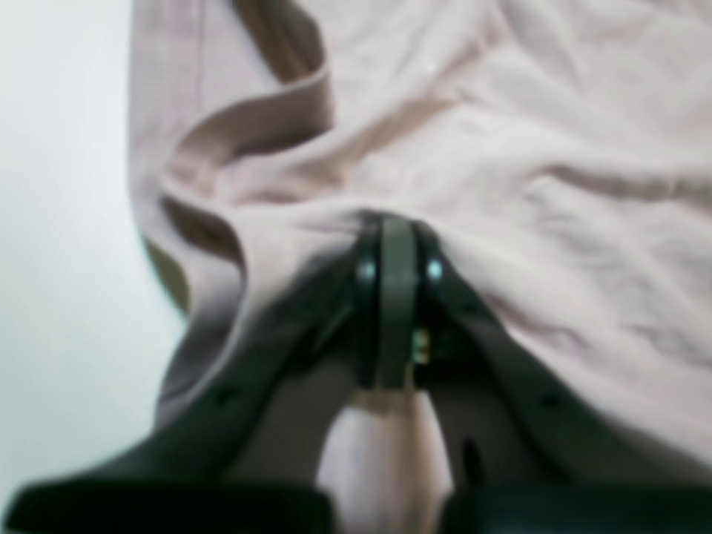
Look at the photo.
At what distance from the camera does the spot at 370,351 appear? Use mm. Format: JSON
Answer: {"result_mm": 103}
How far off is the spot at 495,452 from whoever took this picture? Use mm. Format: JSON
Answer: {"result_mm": 66}
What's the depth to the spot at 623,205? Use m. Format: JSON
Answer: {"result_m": 0.155}
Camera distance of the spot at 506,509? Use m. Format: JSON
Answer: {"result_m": 0.039}
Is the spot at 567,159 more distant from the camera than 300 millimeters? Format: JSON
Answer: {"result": false}
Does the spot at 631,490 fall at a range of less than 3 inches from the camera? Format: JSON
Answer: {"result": true}
